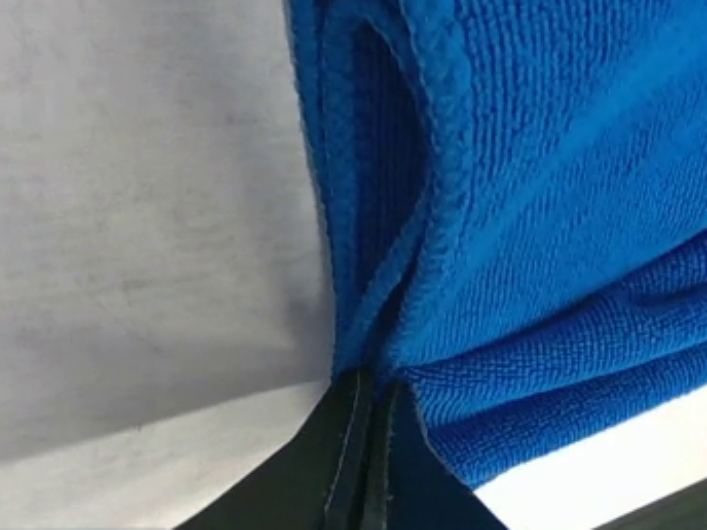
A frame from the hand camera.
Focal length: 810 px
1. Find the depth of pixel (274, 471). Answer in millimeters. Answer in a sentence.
It's roughly 96 mm from the lens.
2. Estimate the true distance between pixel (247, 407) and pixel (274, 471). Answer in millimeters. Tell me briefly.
Estimated: 55 mm.
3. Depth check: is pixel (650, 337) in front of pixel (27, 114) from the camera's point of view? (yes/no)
no
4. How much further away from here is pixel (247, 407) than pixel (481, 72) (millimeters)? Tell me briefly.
Around 63 mm deeper.
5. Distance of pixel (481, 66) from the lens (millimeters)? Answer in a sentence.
It's roughly 87 mm from the lens.
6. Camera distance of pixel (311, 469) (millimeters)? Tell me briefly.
Approximately 96 mm.
